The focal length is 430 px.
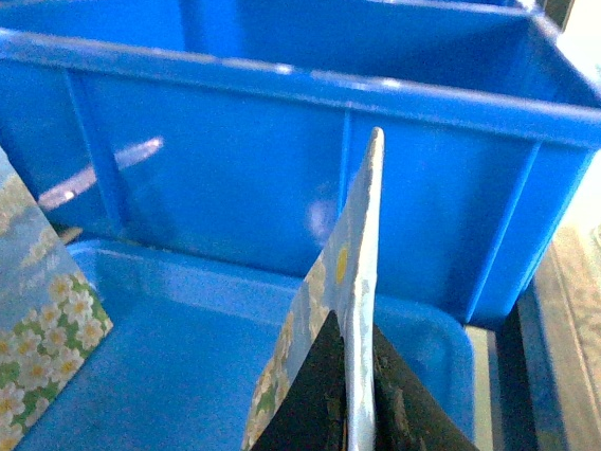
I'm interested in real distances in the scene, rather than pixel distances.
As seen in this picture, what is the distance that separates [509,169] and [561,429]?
144 millimetres

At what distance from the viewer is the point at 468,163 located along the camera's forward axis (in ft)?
0.747

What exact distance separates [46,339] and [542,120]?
30.4cm

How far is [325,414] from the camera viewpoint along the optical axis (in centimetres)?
6.6

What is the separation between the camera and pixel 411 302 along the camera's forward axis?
297mm

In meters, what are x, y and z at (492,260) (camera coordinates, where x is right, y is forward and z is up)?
(0.120, 0.262, -0.022)

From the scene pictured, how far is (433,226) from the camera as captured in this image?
25.7 cm

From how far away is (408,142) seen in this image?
0.762ft

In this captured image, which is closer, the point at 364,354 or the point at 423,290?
the point at 364,354

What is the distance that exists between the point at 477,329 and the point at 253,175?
19.6 centimetres

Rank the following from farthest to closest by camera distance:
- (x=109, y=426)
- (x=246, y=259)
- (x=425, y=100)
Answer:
(x=246, y=259)
(x=109, y=426)
(x=425, y=100)

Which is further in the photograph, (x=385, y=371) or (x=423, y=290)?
(x=423, y=290)

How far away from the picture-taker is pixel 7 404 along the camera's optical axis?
0.237 m

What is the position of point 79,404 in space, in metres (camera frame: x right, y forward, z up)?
(-0.137, 0.266, -0.112)

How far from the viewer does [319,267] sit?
0.148 meters

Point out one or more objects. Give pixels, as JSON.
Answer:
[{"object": "gift bag", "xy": [359, 227]}]

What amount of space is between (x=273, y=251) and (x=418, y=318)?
112 mm

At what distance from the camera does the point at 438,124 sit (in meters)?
0.223
